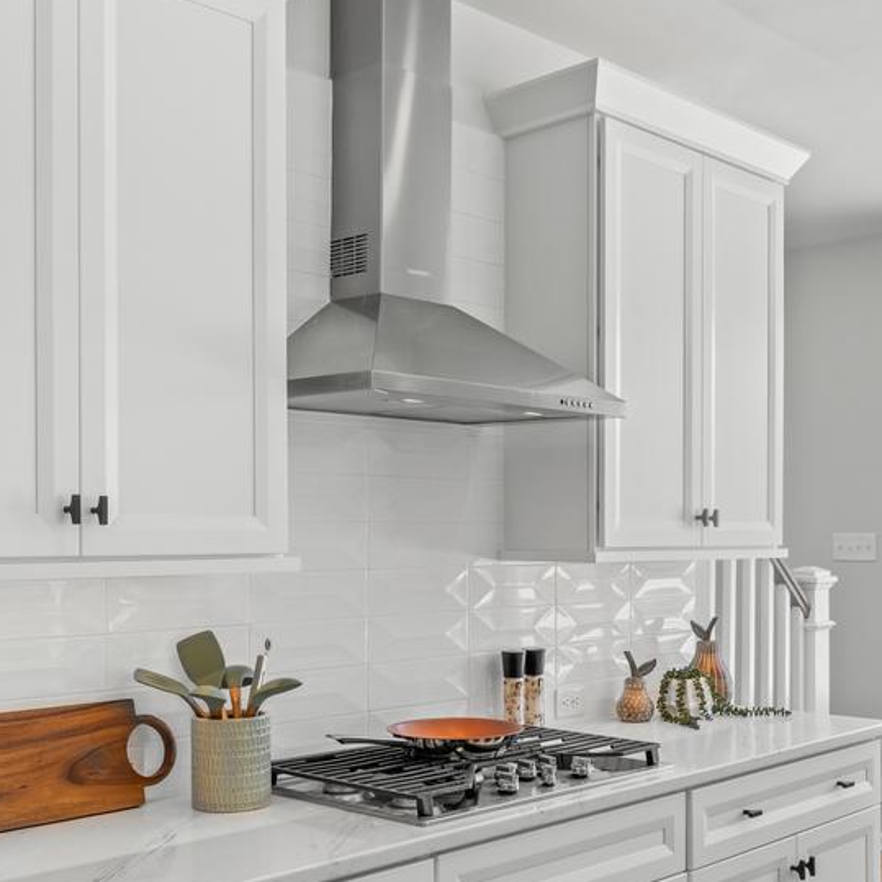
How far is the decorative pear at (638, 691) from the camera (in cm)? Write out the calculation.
Edges: (645, 659), (632, 724)
Actual size ≈ 18.9 cm
Size in pixels = √((645 - 632)² + (724 - 659)²) = 66 px
Focal length ≈ 1190 px
Depth = focal length × actual size / size in pixels = 1190 × 18.9 / 66 = 340.8 cm
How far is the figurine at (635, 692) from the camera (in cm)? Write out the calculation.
Edges: (631, 652), (626, 724)
Actual size ≈ 20.4 cm
Size in pixels = √((631 - 626)² + (724 - 652)²) = 72 px
Depth = focal length × actual size / size in pixels = 1190 × 20.4 / 72 = 337.2 cm
